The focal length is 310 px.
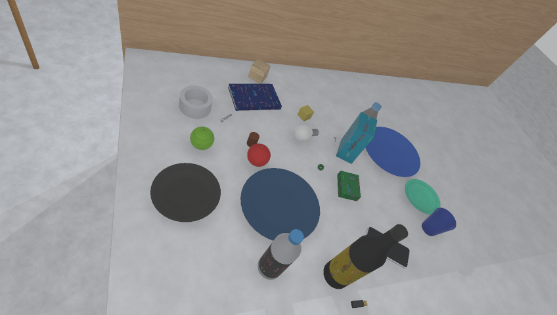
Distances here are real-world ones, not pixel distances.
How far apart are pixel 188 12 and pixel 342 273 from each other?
3.142 ft

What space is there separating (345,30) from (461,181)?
0.764m

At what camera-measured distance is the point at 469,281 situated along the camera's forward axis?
0.973 meters

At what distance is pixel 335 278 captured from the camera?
2.615ft

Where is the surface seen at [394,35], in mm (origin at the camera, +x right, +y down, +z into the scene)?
(500, -526, 1348)

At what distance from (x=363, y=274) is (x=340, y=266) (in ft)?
0.193

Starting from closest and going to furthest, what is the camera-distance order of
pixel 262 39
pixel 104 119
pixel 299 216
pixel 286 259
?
pixel 286 259
pixel 299 216
pixel 262 39
pixel 104 119

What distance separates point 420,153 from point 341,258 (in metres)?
0.704

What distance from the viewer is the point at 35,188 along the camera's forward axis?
133.8 centimetres

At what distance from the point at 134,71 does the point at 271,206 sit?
2.166 ft

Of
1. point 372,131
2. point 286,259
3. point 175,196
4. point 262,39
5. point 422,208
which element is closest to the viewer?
point 286,259

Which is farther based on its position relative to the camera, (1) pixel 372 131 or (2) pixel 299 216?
(1) pixel 372 131

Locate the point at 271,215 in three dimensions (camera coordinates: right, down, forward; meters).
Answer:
(-0.020, 0.167, 0.897)

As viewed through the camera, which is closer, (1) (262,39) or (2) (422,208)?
(2) (422,208)

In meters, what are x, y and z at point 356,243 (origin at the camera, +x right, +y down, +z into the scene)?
(0.178, 0.197, 0.714)

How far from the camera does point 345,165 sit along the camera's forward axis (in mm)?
1107

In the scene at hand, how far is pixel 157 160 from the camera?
896 mm

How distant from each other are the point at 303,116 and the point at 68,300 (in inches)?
43.13

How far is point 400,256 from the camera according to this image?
3.084ft

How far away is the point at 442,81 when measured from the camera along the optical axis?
5.517 ft

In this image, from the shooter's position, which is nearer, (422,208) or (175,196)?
(175,196)

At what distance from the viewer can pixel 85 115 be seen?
5.309ft

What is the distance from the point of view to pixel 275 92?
1199 mm
